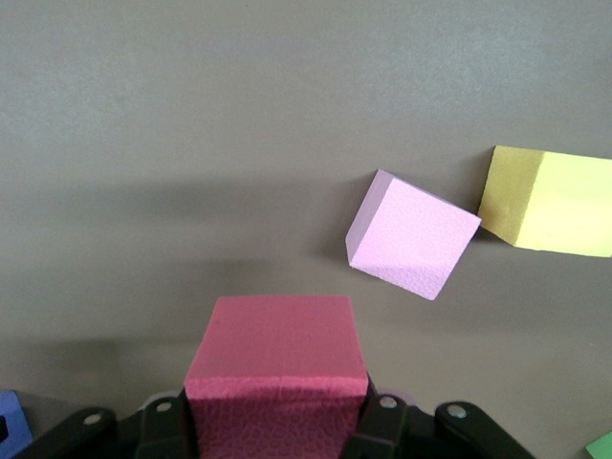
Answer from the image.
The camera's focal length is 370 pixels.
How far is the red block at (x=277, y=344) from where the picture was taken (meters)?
I'd estimate 0.132 meters.
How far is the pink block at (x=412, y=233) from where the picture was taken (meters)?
I'd estimate 0.223 meters.
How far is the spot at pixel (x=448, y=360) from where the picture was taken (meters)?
I'd estimate 0.316 meters.
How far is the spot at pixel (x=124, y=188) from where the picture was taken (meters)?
I'd estimate 0.288 meters.
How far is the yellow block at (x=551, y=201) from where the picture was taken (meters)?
I'd estimate 0.217 meters.
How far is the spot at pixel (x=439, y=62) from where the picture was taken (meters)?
I'd estimate 0.254 meters.
